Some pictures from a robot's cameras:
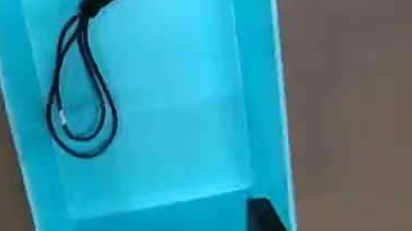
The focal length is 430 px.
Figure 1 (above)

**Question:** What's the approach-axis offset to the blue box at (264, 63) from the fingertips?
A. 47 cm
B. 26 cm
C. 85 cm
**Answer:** B

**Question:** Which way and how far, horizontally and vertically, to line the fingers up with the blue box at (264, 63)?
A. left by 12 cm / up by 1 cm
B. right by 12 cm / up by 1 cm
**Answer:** B

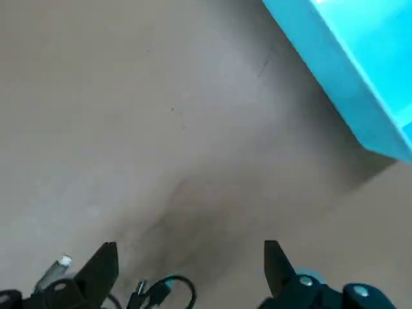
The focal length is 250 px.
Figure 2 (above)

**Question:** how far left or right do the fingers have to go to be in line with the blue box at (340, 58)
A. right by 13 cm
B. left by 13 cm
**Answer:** A

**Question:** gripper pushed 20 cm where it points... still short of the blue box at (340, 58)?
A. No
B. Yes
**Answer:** A

